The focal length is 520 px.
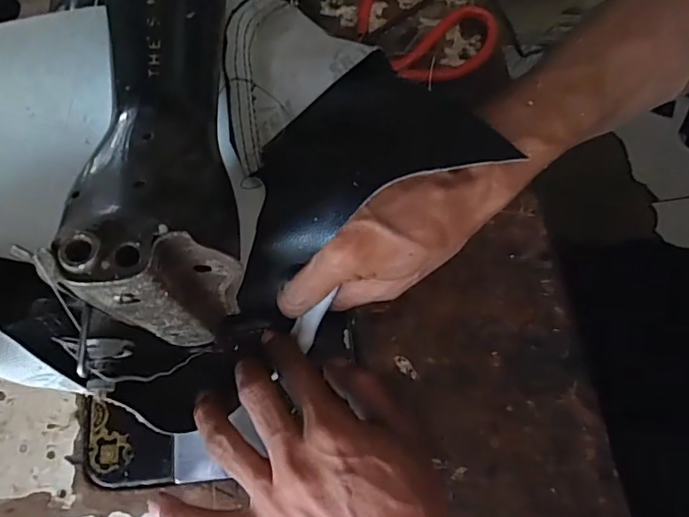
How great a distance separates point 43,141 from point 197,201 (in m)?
0.16

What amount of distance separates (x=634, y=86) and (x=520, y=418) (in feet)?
0.70

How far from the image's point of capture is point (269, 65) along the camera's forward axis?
311mm

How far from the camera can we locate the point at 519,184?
294 millimetres

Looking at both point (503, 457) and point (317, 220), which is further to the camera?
point (503, 457)

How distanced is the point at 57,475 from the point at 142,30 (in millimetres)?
272

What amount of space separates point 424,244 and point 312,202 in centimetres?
6.4

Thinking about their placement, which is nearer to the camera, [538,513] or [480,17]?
[538,513]

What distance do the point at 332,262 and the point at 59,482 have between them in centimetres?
22.2

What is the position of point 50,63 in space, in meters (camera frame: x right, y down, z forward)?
(-0.165, -0.109, 0.275)

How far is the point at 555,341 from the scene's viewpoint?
0.36 meters

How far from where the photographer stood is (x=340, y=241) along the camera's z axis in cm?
27.4

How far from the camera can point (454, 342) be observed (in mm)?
359

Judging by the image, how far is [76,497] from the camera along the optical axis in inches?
12.48

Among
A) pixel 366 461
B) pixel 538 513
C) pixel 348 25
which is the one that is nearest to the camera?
pixel 366 461

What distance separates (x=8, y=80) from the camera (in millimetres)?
276

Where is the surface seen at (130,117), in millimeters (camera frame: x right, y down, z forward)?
(-86, -57, 201)

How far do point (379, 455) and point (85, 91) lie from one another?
254 mm

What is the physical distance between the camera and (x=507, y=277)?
369 mm

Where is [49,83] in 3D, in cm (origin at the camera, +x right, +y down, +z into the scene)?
(-16.7, -9.9, 27.8)

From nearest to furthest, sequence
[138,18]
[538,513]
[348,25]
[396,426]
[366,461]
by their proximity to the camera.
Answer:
1. [138,18]
2. [366,461]
3. [396,426]
4. [538,513]
5. [348,25]

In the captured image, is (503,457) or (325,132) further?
(503,457)

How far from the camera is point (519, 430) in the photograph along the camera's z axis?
1.122 feet
